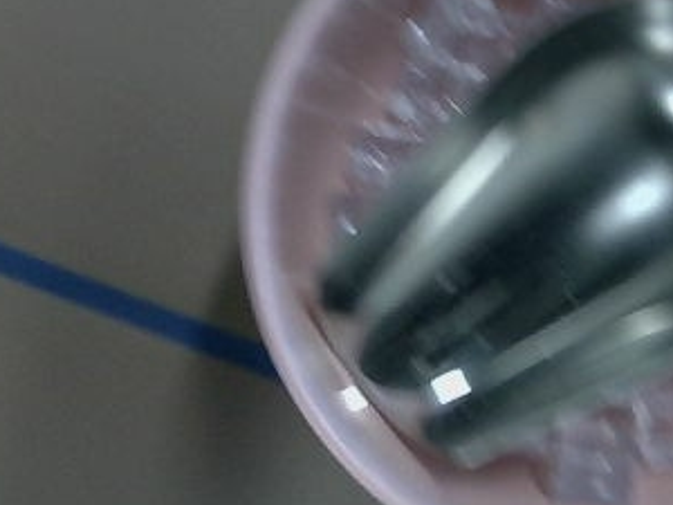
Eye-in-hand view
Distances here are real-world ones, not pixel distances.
(1) From point (229, 200), how far is point (23, 310)?
Solution: 77 millimetres
(2) Camera distance of point (84, 411)?
Solution: 357 millimetres
(3) Point (153, 465) is how far from the camera?
Solution: 356 millimetres
(4) Distance of point (84, 411) relative to point (550, 295)?
Solution: 165 millimetres
(5) How far away from the viewer does point (550, 295) sit?
Solution: 287 millimetres
(6) Looking at this photo, what's the depth of point (373, 443)?
Solution: 282 millimetres
(7) What is the depth value of point (111, 494)?
Solution: 356 millimetres
(8) What is the distance between the camera and point (23, 310)?
Solution: 359 millimetres
